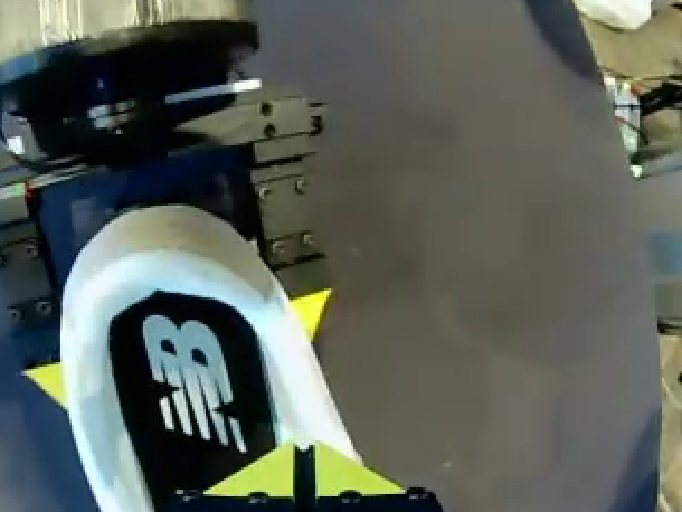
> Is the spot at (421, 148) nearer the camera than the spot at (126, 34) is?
No
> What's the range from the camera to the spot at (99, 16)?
2.7 inches
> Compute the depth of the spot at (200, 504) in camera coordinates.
3.2 inches
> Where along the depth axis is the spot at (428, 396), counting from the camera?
9.8 inches
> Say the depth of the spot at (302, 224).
6.7 inches
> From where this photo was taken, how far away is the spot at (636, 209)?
12.9 inches
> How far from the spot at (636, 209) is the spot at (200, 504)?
14.6 inches
